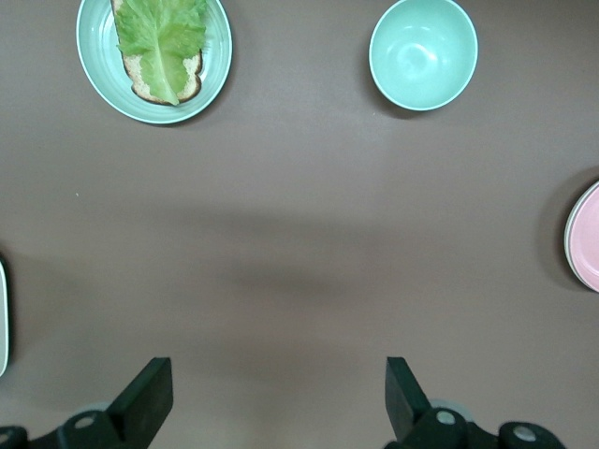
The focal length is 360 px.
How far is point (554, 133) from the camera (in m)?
0.510
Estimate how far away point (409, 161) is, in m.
0.517
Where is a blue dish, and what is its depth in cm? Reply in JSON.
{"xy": [96, 32], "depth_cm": 46.6}
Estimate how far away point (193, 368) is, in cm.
58.4
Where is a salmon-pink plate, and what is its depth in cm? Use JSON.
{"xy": [581, 238], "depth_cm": 53.1}
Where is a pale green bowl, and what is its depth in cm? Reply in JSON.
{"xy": [423, 51], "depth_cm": 47.6}
